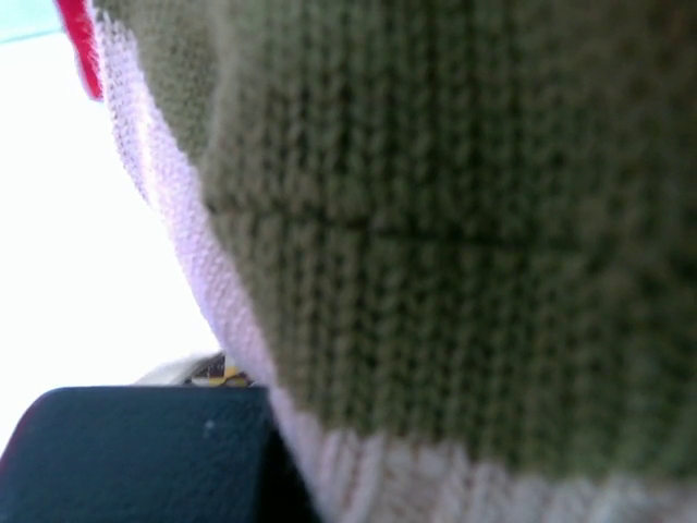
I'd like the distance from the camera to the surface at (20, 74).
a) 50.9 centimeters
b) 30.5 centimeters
a
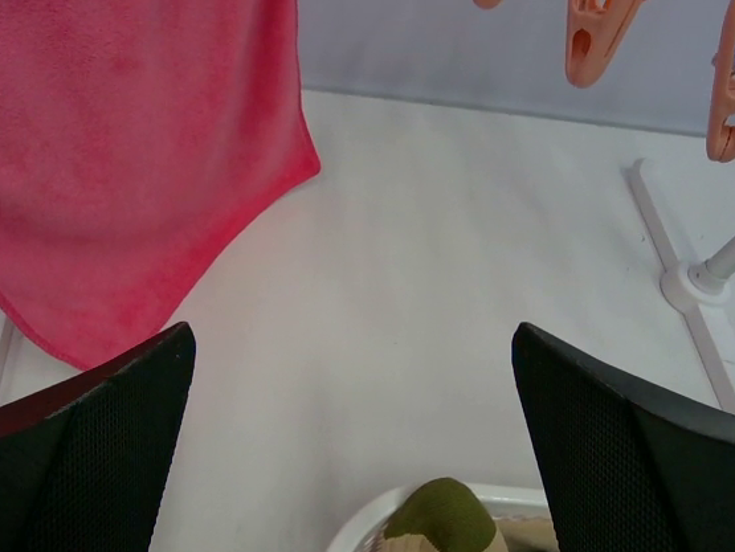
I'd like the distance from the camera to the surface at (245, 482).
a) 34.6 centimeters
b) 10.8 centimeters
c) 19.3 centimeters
a
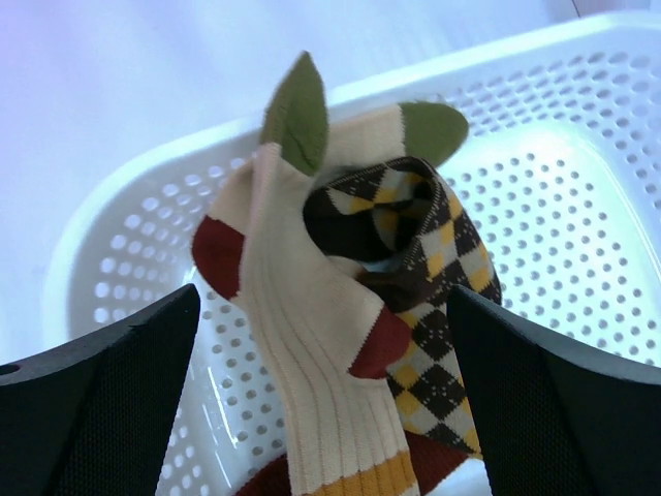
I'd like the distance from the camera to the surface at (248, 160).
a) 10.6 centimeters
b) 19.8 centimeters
b
